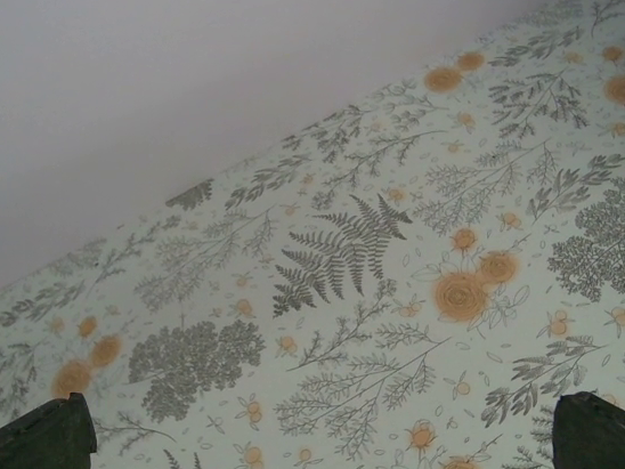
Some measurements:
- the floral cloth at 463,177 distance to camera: 48cm
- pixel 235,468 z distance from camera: 38cm
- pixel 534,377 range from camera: 37cm
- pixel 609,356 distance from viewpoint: 36cm
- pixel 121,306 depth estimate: 49cm
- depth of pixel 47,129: 44cm
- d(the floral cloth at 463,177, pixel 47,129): 39cm
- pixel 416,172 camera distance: 49cm
